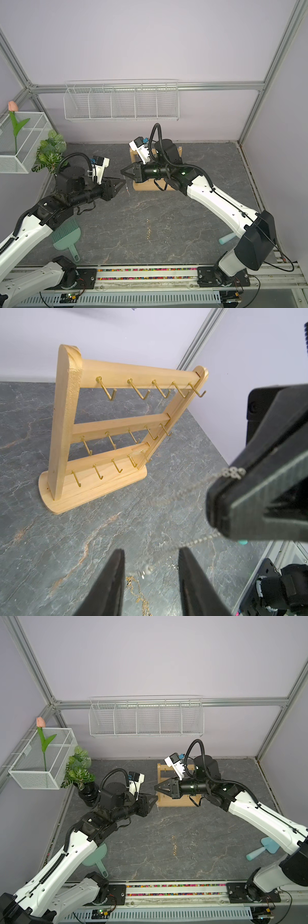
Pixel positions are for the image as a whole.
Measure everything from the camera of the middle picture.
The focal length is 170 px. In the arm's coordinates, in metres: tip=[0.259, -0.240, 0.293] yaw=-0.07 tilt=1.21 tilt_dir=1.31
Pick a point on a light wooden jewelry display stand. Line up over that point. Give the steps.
Light wooden jewelry display stand: pixel (64, 419)
Going straight down, the gripper lands at: (148, 557)
Gap right in the image ≈ -0.076 m
Gap up in the image ≈ 0.131 m
Image right, in the arm's axes = (cos(yaw), sin(yaw)) = (cos(-0.07), sin(-0.07)) = (0.998, -0.070)
Image up, in the arm's axes = (-sin(yaw), cos(yaw)) = (0.070, 0.998)
Move = gap right * image right + gap up * image up = -0.076 * (0.998, -0.070) + 0.131 * (0.070, 0.998) = (-0.067, 0.136) m
Target = tip + move = (0.259, -0.240) + (-0.067, 0.136) = (0.192, -0.104) m
Distance to move = sqrt((-0.067)^2 + 0.136^2) = 0.152 m
Lined up to begin with (within 0.02 m)? 0.152 >= 0.02, so no
